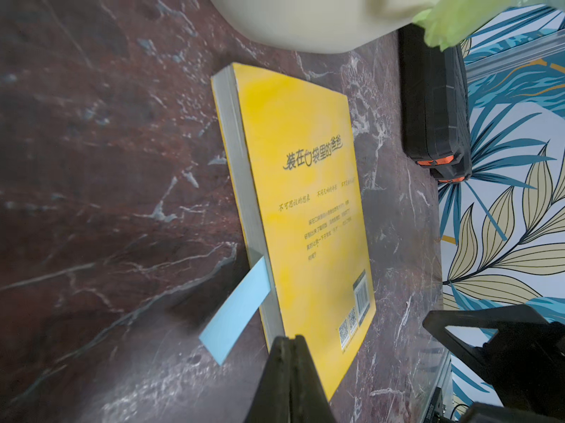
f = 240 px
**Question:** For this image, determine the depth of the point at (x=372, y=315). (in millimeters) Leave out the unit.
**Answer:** 242

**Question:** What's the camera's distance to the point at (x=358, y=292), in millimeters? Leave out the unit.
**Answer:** 218

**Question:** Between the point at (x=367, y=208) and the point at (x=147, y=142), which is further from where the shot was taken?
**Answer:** point at (x=367, y=208)

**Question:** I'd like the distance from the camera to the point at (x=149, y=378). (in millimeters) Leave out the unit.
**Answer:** 103

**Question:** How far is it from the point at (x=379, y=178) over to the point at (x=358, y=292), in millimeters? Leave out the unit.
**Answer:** 164

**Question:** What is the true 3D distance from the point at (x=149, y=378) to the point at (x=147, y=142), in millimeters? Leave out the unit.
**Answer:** 95

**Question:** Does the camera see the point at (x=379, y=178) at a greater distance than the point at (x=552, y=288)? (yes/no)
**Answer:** No

